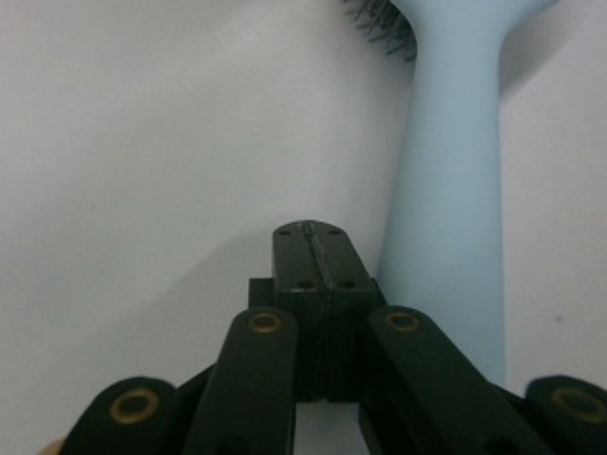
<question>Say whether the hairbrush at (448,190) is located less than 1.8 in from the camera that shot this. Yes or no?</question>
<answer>no</answer>
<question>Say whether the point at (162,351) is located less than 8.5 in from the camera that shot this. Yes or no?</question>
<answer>yes</answer>
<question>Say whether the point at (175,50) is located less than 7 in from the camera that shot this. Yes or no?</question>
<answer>yes</answer>
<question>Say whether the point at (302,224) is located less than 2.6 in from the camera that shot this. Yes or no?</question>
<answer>no</answer>
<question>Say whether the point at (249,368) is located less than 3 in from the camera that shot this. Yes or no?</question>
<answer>yes</answer>
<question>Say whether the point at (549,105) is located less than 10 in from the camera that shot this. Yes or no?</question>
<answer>yes</answer>
